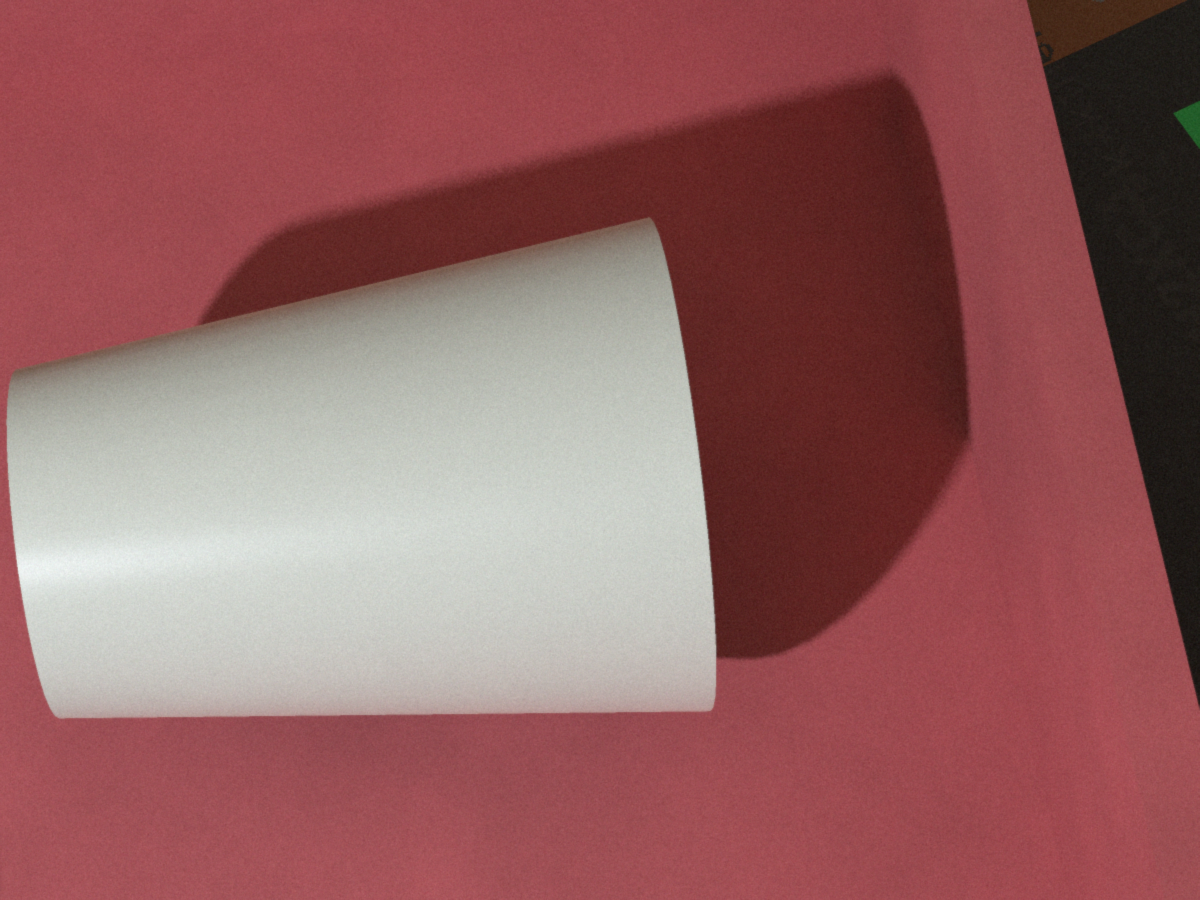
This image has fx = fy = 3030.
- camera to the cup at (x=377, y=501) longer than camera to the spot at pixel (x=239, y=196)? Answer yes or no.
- No.
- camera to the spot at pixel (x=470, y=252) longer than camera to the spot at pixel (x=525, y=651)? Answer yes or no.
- Yes.
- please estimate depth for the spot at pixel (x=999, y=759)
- 54.5cm.
